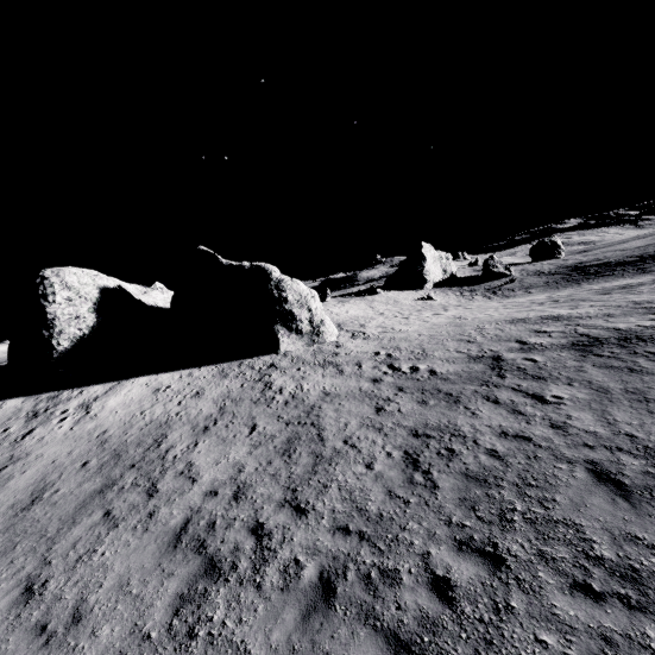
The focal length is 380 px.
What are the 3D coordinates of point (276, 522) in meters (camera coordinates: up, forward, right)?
(-4.39, 8.42, -1.15)

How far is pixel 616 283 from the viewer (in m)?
38.2

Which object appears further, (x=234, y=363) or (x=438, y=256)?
(x=438, y=256)

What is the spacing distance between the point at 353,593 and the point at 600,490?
5.07m

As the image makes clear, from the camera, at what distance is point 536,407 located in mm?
11091

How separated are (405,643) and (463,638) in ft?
2.55

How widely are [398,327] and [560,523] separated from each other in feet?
70.2

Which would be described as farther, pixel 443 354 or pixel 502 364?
pixel 443 354

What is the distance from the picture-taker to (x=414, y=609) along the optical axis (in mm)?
5711

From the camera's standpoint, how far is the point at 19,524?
10240 millimetres

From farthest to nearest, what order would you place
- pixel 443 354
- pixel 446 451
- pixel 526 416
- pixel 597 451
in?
pixel 443 354, pixel 526 416, pixel 446 451, pixel 597 451

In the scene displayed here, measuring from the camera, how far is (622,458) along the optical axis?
8059mm

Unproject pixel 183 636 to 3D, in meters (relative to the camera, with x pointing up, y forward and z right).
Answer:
(-5.06, 6.06, -2.35)

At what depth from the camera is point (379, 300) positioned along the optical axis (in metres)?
50.9

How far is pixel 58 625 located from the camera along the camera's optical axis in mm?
6744

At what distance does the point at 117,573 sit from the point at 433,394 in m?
10.6

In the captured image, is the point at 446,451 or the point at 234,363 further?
the point at 234,363

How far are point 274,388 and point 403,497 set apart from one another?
10.3m

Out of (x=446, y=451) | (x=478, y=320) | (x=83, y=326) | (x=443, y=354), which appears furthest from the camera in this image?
(x=478, y=320)

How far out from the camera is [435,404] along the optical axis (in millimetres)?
12839

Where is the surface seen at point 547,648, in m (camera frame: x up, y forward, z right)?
(-4.09, 4.79, 2.79)

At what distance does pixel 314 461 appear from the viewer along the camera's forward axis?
1070 centimetres

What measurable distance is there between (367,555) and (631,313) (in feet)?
63.2
